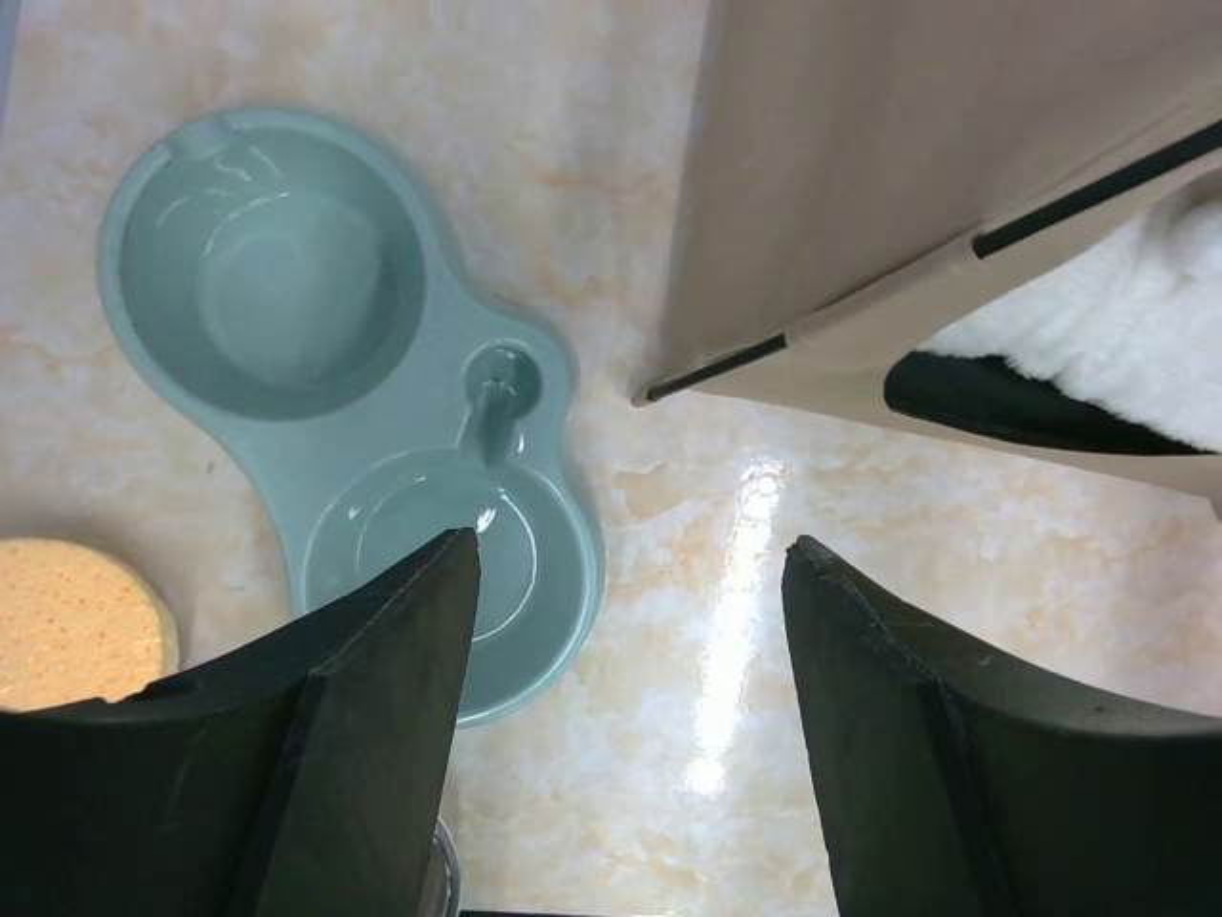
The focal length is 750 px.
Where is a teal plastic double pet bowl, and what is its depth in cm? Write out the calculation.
Location: (287, 295)
Opposite edges: (195, 123), (556, 676)
Span in pixels = √((556 - 195)² + (676 - 123)²) = 660 px
Actual span ≈ 28.4 cm
Depth = focal length · actual span / span in pixels = 750 · 28.4 / 660 = 32.3 cm
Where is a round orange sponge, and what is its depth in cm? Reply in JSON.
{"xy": [86, 631], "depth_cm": 30.9}
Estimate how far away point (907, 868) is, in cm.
8.1
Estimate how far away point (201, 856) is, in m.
0.061
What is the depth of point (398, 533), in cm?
36.7
